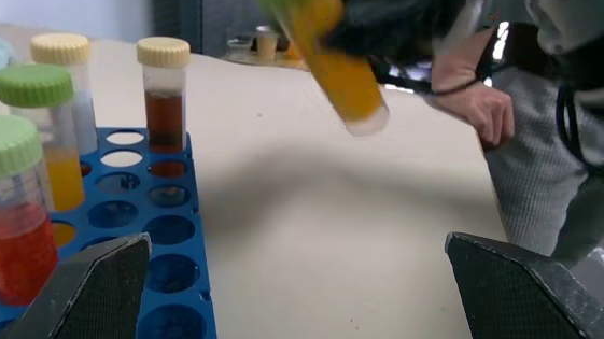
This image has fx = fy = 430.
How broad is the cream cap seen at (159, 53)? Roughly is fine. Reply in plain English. Just about 34 millimetres.
